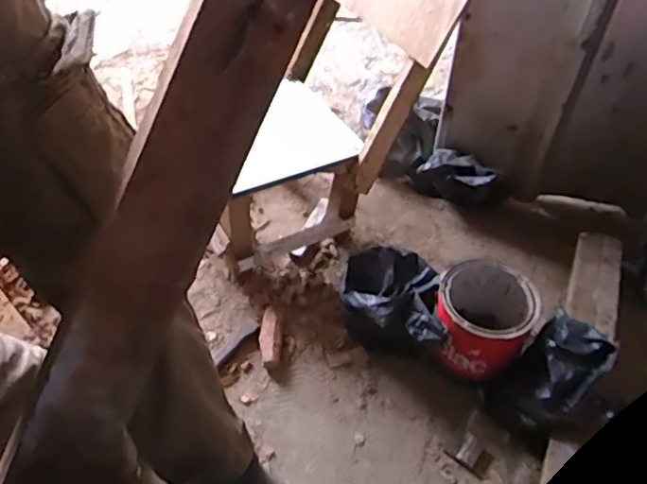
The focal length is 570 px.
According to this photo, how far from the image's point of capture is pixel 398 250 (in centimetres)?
98.2

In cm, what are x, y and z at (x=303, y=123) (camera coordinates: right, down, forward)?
(-3.7, -21.7, 104.9)

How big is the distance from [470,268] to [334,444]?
0.355 meters

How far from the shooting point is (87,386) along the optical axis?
0.360 meters

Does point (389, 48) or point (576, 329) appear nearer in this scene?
point (576, 329)

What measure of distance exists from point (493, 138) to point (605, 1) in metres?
0.341

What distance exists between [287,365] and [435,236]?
1.378ft

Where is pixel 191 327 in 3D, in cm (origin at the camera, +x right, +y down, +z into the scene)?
(-14.6, 9.5, 63.5)

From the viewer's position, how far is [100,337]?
353 mm

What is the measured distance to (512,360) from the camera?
0.908 meters

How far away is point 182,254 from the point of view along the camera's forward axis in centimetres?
35.3

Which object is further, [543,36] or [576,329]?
[543,36]

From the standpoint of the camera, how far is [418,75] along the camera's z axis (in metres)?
0.939

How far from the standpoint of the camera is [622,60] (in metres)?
1.014

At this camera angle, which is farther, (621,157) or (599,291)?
(621,157)

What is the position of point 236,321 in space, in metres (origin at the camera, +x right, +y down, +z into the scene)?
(-0.157, 0.145, 1.041)

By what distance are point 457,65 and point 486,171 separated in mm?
218

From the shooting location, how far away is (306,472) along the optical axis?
860 mm

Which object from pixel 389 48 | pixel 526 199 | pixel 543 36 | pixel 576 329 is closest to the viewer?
pixel 576 329

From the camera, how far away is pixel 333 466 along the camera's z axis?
86.7 cm

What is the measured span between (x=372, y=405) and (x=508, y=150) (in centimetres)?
61.8

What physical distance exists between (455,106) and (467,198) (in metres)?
0.199

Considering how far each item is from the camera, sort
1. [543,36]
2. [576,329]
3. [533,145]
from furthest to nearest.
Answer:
1. [533,145]
2. [543,36]
3. [576,329]
